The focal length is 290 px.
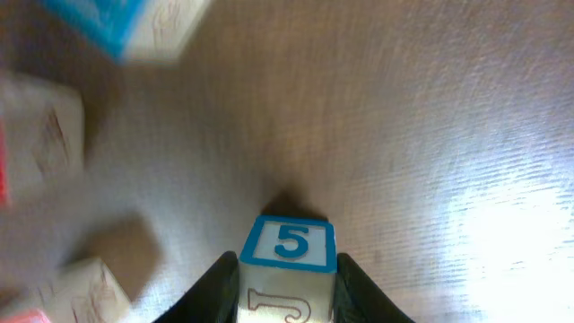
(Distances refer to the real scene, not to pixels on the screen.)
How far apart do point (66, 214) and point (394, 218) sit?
13.6 centimetres

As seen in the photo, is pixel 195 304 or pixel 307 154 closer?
pixel 195 304

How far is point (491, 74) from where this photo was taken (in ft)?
0.30

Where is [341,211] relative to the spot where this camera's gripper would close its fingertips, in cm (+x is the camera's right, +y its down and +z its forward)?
(2.2, -1.6, 1.6)

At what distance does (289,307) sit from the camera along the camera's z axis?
8.3 centimetres

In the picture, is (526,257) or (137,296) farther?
(137,296)

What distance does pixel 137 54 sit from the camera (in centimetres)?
10.0

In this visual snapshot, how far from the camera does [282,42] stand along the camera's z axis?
95mm

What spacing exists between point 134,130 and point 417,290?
0.13 metres

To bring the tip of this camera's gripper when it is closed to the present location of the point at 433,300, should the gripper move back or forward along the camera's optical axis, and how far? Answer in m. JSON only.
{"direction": "forward", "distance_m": 0.023}

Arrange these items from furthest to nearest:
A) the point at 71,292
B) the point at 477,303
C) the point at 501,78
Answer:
the point at 71,292 > the point at 477,303 > the point at 501,78

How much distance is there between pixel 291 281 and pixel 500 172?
80 mm

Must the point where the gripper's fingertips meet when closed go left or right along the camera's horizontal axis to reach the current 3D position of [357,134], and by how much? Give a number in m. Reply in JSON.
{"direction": "right", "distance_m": 0.026}

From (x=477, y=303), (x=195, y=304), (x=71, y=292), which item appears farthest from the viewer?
(x=71, y=292)

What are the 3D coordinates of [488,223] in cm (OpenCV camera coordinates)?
(7.5, 2.3, 10.6)

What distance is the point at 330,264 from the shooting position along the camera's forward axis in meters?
0.09

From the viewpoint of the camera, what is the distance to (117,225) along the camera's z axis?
0.405ft

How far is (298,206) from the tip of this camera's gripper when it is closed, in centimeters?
2.5

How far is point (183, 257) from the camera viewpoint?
125 millimetres

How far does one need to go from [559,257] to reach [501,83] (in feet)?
0.23

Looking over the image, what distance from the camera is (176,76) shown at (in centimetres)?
10.2

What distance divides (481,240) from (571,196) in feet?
0.10

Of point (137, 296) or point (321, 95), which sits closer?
point (321, 95)

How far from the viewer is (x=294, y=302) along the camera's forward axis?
0.08m

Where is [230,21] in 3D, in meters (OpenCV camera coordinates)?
(-0.017, -0.045, 0.095)

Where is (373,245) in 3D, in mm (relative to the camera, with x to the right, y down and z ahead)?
(35, 33, 113)

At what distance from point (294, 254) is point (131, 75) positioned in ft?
0.28
